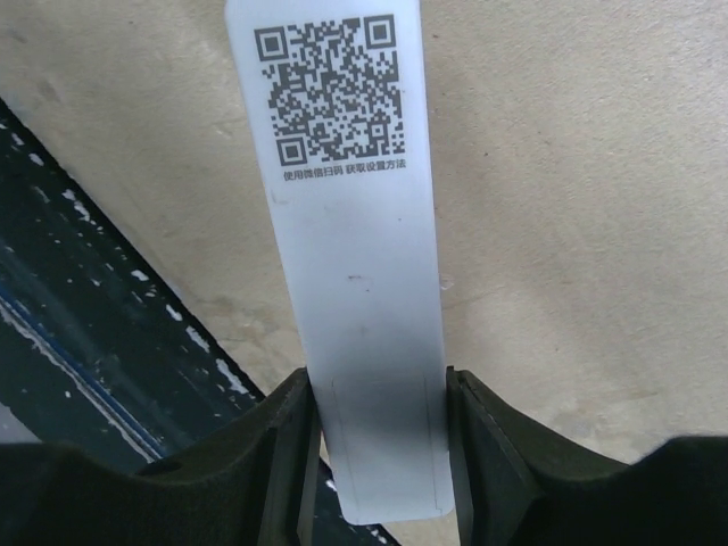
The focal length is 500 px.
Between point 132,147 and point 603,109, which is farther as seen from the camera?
point 132,147

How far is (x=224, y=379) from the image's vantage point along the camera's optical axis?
21.8 cm

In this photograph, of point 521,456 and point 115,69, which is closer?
point 521,456

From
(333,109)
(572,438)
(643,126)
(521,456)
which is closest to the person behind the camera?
(521,456)

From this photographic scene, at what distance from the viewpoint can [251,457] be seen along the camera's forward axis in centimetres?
7.7

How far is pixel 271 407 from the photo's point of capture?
0.104 meters

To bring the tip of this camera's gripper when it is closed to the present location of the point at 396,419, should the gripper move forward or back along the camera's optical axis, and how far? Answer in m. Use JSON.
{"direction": "back", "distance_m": 0.019}

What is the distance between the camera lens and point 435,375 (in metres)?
0.123

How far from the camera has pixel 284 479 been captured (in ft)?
0.281

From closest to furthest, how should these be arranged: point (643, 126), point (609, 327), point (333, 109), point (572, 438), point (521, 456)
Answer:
1. point (521, 456)
2. point (333, 109)
3. point (643, 126)
4. point (609, 327)
5. point (572, 438)

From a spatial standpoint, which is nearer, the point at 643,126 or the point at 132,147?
the point at 643,126

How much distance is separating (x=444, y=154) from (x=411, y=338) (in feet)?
0.246

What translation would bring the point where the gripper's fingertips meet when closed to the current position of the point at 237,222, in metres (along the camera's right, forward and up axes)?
(-0.055, 0.044, 0.047)

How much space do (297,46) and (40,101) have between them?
150mm

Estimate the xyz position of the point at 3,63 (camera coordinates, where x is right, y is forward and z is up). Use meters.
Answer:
(-0.132, 0.188, 0.077)

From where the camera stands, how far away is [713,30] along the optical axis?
0.450 ft

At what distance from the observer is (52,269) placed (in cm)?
21.4

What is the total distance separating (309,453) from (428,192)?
6.0 centimetres

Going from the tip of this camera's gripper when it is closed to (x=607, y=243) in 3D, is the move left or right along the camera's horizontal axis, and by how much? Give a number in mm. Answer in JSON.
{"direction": "right", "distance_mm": 77}

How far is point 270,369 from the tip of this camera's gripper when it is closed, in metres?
0.082

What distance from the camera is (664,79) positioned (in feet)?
0.473

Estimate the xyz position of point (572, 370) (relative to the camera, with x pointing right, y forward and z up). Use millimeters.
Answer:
(80, 185, -37)

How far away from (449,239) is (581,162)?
0.051 metres

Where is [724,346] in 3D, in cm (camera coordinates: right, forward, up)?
(13.0, 16.9, -2.6)

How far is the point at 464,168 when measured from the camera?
16.6 centimetres

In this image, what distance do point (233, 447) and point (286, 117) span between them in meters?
0.060

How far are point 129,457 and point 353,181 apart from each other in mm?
207
